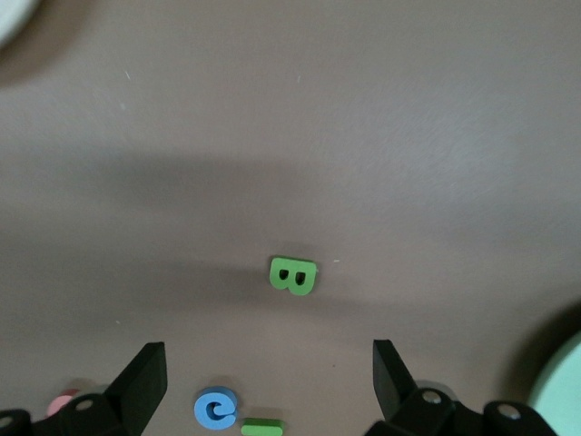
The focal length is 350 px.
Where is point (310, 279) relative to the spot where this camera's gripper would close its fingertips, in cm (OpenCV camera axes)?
(2.3, -1.8, 7.9)

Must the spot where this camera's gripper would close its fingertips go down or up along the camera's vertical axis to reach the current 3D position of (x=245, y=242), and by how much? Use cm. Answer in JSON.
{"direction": "up", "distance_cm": 4.3}

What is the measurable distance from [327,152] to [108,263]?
0.174 meters

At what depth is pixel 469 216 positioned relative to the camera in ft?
0.793

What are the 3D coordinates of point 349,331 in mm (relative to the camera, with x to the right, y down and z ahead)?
(41, 82, 256)

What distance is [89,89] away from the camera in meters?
0.233

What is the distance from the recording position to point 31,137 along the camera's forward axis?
0.238m

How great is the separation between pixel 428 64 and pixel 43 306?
0.320 m

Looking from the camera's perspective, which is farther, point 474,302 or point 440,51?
point 474,302

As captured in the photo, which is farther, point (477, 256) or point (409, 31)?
point (477, 256)

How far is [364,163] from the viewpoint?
0.778 ft

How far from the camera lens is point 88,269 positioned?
25.2 centimetres

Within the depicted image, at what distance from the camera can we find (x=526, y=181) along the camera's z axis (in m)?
0.237

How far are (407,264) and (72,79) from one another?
0.260 meters

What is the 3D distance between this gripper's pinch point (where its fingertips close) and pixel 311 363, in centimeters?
11.0

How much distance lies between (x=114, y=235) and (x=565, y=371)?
1.094 ft

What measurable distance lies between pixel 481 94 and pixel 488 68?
17 mm

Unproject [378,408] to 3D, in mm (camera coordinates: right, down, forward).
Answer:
(65, 144, 265)

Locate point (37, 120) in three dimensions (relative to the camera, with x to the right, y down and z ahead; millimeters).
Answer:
(-173, -67, 237)

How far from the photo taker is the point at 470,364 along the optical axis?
25.8cm

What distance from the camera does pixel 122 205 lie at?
0.244 metres

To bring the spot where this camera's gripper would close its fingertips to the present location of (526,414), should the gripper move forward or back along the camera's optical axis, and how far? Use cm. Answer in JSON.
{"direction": "back", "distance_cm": 7.1}

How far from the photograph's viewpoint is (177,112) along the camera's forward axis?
23.4cm

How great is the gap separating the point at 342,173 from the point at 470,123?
9.0 centimetres
